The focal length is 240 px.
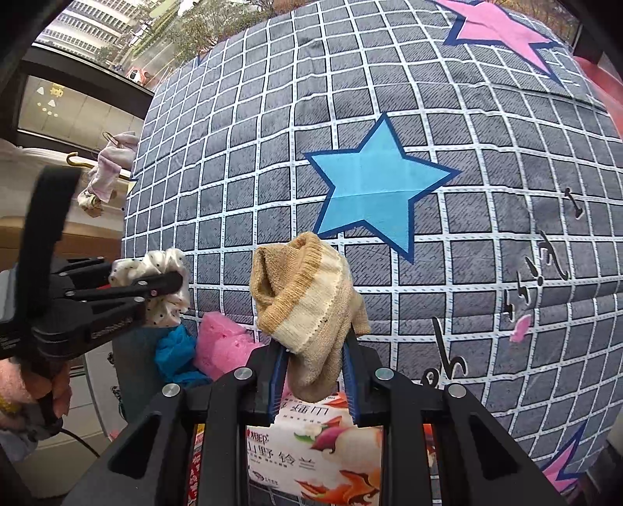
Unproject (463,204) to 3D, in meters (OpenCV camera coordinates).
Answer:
(0.117, -0.048, 0.158)

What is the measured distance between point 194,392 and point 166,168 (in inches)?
13.67

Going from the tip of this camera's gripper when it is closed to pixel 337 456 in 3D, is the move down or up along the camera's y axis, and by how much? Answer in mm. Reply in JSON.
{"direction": "down", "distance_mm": 89}

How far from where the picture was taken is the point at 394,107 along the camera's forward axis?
177 mm

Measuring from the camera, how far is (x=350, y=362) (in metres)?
0.087

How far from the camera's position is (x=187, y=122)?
28.3cm

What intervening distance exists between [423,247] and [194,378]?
24.3cm

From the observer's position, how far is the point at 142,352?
7.93 inches

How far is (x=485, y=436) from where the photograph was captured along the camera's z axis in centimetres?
4.4

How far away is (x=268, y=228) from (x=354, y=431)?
181mm

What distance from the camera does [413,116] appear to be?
0.171m

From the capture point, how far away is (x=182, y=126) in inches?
11.27

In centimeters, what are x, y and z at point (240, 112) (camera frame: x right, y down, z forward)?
(-9.1, -18.9, 24.3)

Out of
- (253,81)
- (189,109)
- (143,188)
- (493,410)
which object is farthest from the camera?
(143,188)

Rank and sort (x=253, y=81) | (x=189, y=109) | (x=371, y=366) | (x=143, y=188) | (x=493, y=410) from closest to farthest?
(x=371, y=366), (x=493, y=410), (x=253, y=81), (x=189, y=109), (x=143, y=188)

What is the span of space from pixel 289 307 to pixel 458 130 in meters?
0.201

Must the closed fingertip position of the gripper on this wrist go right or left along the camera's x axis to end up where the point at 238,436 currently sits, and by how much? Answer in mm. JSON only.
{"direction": "left", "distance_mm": 22}

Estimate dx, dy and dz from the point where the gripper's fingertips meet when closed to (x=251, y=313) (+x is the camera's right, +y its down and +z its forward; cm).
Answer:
(-6.1, 0.9, 9.4)

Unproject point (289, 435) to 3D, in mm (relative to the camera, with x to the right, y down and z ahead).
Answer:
(-17, 118, 136)

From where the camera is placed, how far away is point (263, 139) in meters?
0.227

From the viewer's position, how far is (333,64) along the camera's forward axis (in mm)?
200

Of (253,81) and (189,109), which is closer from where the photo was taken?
(253,81)

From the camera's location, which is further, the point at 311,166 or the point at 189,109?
the point at 189,109

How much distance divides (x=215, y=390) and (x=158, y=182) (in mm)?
355

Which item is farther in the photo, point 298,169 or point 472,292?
point 298,169

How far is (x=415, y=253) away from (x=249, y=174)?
0.179 meters

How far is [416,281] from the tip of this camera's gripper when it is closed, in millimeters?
90
